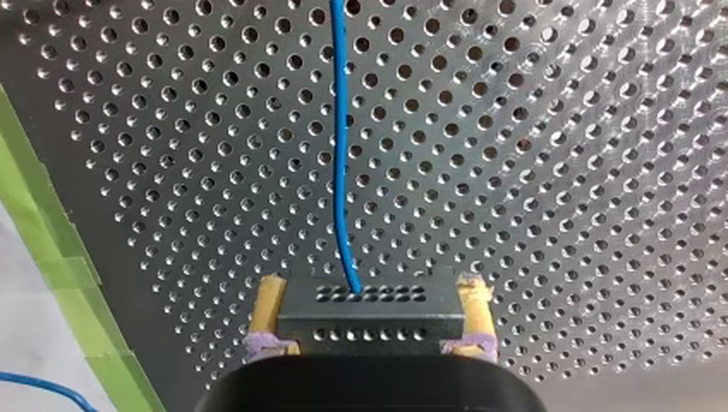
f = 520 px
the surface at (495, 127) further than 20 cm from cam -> Yes
